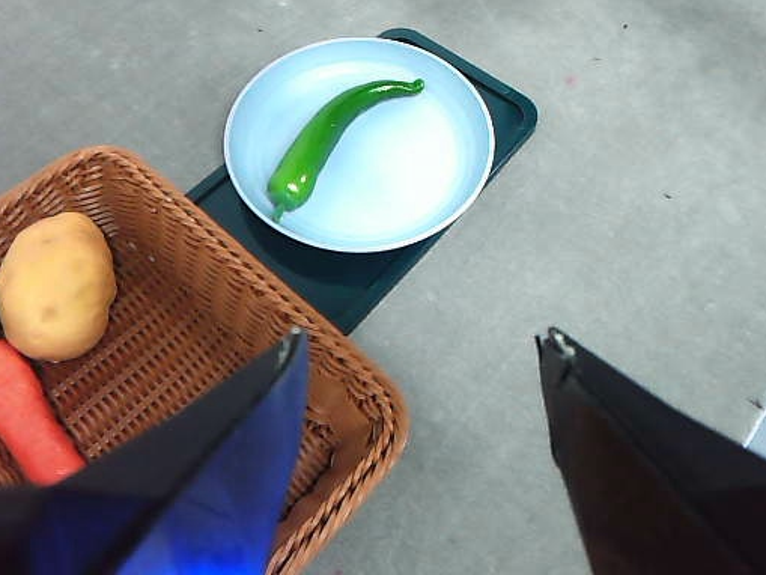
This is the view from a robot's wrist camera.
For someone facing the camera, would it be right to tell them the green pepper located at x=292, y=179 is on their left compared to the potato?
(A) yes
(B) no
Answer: (A)
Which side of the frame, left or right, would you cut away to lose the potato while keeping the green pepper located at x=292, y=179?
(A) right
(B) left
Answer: (B)
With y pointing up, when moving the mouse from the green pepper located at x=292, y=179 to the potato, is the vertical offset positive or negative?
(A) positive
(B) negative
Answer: (B)
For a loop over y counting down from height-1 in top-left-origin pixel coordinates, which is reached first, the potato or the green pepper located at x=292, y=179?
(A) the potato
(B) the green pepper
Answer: (A)
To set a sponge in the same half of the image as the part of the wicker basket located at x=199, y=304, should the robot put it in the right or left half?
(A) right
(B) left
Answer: (B)
